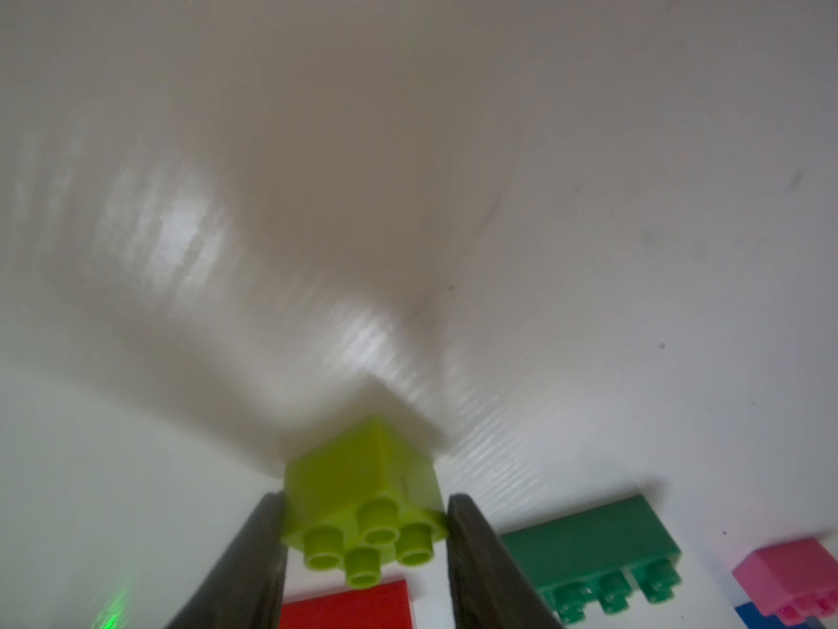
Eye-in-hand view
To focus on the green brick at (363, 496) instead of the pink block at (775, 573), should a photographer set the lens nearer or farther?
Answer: nearer
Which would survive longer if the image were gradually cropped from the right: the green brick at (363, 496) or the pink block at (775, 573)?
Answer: the green brick
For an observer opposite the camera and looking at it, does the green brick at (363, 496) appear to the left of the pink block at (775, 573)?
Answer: no
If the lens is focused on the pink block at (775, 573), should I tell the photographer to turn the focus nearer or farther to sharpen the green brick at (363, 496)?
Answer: nearer
